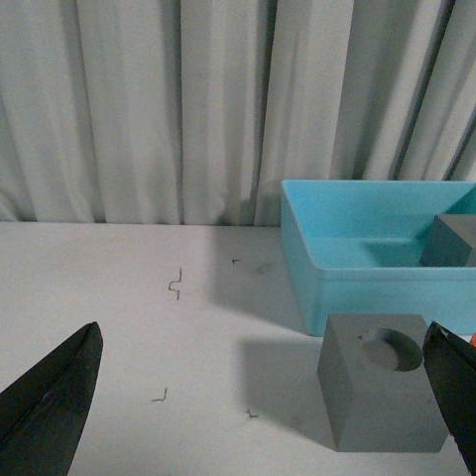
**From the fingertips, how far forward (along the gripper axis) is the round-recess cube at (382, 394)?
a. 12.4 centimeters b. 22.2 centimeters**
a

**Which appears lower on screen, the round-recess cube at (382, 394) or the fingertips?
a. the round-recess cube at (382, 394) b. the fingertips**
a

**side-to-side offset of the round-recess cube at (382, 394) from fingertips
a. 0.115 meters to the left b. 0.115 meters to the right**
b

